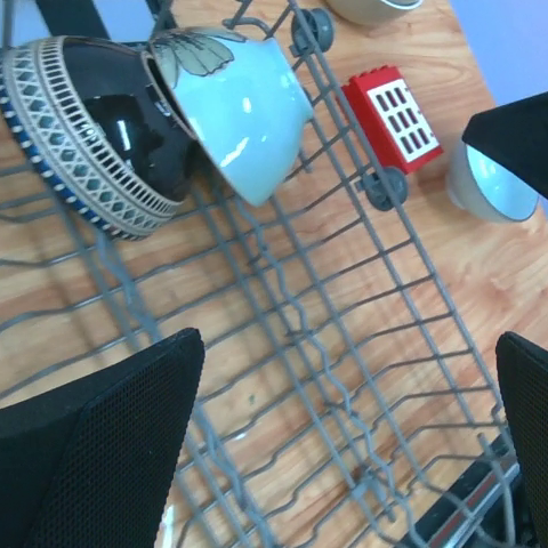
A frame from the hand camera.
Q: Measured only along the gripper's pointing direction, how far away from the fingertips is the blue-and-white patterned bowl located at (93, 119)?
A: about 11.3 cm
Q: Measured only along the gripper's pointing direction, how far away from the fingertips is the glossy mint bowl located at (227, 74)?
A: about 17.2 cm
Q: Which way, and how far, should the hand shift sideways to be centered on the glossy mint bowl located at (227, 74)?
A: left 6.8 cm
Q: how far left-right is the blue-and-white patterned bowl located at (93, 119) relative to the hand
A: left 11.7 cm
